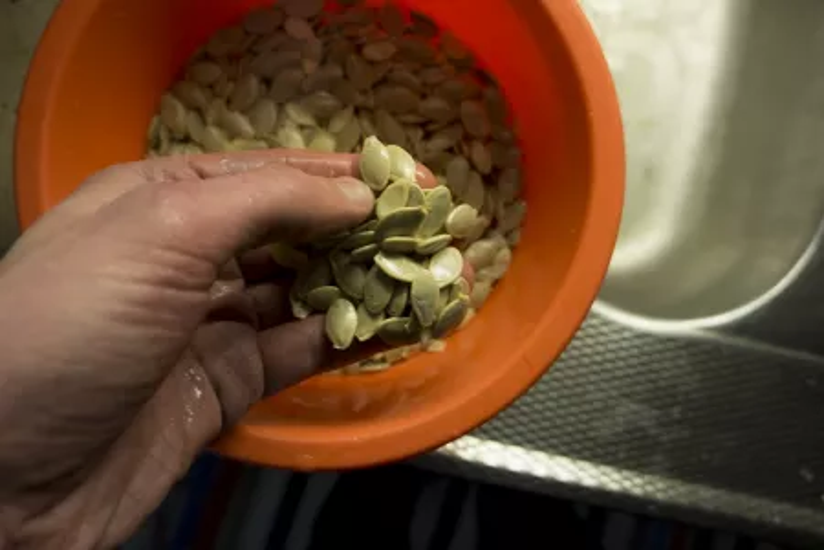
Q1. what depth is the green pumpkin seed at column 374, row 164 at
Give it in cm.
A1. 49.2 cm

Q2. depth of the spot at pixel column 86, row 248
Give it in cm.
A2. 41.7 cm

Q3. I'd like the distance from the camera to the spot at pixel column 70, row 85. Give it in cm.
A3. 48.9 cm

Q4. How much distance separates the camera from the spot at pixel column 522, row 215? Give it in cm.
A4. 53.9 cm

